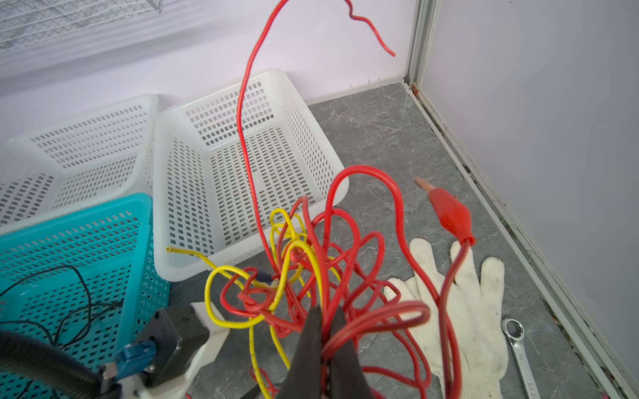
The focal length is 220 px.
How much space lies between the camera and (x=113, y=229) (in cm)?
35.9

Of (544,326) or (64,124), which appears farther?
(64,124)

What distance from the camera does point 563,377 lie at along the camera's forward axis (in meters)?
0.248

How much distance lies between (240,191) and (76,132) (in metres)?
0.415

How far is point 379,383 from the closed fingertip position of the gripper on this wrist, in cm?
24.8

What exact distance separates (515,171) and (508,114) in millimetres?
87

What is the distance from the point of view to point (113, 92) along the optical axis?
49.0cm

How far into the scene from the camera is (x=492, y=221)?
34.6 centimetres

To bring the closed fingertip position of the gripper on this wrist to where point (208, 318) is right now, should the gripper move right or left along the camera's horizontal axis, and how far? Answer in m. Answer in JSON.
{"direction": "left", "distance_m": 0.079}

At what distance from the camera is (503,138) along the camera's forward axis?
0.372 m

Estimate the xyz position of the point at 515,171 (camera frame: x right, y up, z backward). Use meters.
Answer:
(0.311, 0.031, -0.363)

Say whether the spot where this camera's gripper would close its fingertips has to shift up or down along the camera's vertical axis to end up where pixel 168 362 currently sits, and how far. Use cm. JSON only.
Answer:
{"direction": "down", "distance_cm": 4.6}

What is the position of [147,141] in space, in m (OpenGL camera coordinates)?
(-0.317, 0.085, -0.402)

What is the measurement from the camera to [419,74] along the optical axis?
1.828 feet

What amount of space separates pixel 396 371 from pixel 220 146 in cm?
50.1

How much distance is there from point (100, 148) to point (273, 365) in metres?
0.609

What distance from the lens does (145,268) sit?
0.914ft

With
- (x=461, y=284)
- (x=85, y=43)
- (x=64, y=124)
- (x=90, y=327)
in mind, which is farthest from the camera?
(x=64, y=124)

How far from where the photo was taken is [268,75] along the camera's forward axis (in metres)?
0.467

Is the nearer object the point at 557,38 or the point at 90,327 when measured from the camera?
the point at 557,38

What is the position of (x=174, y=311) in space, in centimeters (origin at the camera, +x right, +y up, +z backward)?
(-9.9, -7.5, -14.9)

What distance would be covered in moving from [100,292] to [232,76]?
46.2cm

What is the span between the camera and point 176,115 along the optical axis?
44.9 cm

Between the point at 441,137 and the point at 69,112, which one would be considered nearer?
the point at 441,137

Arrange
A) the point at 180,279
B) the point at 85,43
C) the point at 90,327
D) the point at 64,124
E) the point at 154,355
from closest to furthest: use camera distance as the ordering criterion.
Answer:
the point at 154,355 → the point at 180,279 → the point at 90,327 → the point at 85,43 → the point at 64,124

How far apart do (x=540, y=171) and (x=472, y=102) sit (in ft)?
0.541

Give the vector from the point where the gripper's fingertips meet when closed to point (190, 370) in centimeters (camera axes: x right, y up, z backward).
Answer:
(-8.6, -5.9, -5.2)
